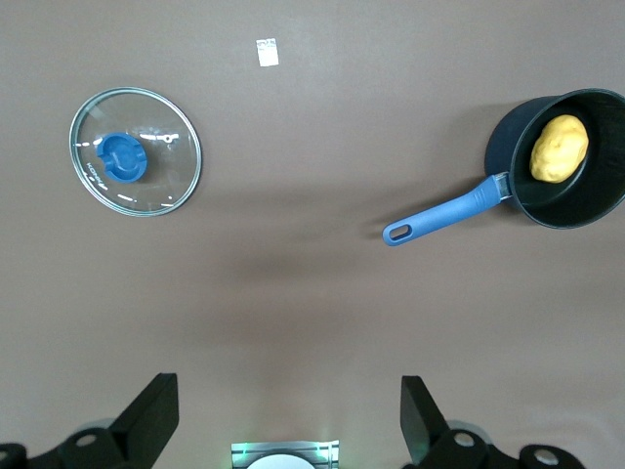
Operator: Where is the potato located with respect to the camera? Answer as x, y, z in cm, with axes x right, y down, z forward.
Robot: [31.6, -11.7, 48.9]
